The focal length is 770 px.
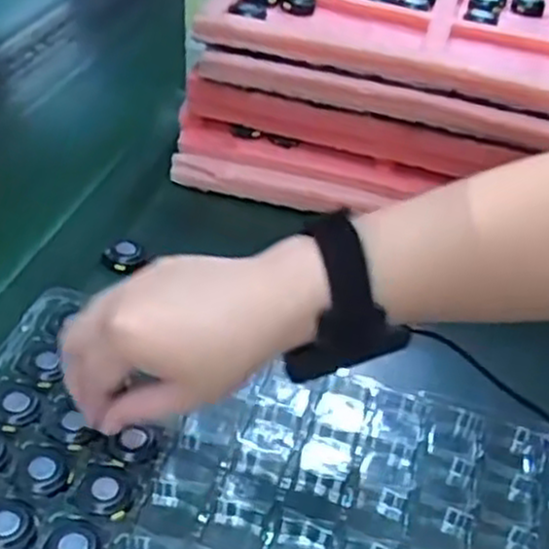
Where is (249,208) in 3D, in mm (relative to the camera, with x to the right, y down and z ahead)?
(-21, -55, 670)

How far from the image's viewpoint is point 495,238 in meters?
0.37

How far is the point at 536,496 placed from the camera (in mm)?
443

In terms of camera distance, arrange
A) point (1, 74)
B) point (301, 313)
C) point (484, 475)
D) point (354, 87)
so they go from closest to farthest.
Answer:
1. point (301, 313)
2. point (484, 475)
3. point (354, 87)
4. point (1, 74)

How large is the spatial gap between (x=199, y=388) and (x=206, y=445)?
0.310ft

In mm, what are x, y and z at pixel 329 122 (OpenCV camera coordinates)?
(45, -122, 635)

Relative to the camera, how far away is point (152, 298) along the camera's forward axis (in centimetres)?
38.1

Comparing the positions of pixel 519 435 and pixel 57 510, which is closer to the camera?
pixel 57 510

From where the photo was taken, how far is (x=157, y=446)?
1.437ft

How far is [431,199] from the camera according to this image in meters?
0.38

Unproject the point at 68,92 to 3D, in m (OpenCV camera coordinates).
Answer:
(-0.234, -0.204, 0.901)

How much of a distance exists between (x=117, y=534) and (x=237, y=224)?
13.10 inches

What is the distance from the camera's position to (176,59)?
0.87 m

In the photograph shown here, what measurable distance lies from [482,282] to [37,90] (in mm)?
662

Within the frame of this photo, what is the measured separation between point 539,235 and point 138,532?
0.823 ft

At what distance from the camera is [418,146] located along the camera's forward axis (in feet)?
2.06

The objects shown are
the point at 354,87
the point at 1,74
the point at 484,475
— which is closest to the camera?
the point at 484,475

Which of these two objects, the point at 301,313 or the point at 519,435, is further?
the point at 519,435

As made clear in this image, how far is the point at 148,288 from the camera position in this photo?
0.39 m

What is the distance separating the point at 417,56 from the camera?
59.9cm

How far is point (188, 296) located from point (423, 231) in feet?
0.39

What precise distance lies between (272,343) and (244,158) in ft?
1.09
